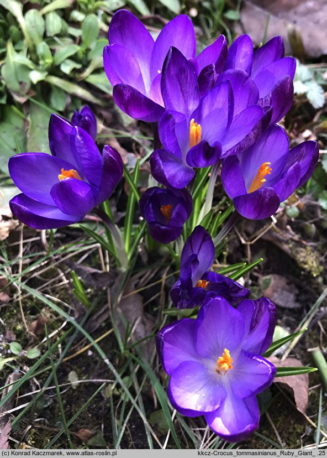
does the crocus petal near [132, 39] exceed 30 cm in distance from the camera no
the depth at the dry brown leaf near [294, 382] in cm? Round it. 26 cm
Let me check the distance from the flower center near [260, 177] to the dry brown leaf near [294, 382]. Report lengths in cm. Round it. 9 cm
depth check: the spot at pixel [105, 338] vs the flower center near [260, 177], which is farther the spot at pixel [105, 338]
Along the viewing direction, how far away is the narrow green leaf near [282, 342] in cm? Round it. 24 cm
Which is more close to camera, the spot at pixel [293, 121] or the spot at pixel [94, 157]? the spot at pixel [94, 157]
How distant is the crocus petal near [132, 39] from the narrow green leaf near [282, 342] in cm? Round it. 13 cm
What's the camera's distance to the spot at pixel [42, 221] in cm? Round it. 22 cm
